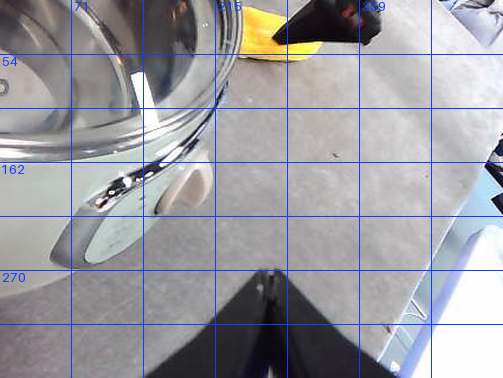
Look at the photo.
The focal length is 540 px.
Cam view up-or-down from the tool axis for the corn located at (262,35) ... up
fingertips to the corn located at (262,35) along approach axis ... 0.387 m
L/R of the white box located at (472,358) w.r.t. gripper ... right
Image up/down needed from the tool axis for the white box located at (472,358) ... down
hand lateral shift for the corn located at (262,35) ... 0.004 m left
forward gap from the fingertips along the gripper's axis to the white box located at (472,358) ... 0.243 m
